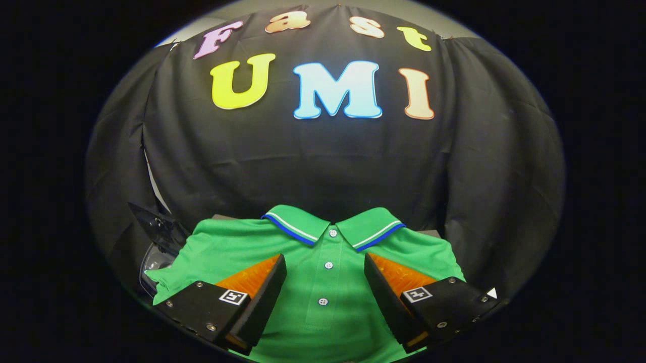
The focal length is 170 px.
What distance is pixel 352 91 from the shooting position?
21.35 inches

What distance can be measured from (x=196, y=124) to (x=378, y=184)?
3.056 feet

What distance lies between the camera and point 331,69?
502 millimetres

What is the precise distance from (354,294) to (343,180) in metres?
0.621

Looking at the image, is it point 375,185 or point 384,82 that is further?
point 375,185

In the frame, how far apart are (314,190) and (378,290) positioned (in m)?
0.666

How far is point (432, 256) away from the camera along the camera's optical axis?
14.9cm

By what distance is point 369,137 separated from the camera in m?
0.629

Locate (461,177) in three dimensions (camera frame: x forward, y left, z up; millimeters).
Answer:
(551, -588, 56)

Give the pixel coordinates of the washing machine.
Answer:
(154, 229)

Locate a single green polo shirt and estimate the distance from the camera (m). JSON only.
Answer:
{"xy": [227, 249], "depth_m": 0.163}

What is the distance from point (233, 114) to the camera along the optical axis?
572 millimetres

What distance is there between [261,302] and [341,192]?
69.0 cm

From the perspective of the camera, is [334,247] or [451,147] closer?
[334,247]

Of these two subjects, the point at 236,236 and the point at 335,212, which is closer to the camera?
the point at 236,236

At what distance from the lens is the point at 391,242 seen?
16.2 centimetres

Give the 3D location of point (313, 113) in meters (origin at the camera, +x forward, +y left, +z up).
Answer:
(0.604, 0.059, 0.345)

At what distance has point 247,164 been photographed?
671 mm

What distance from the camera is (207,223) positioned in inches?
7.03
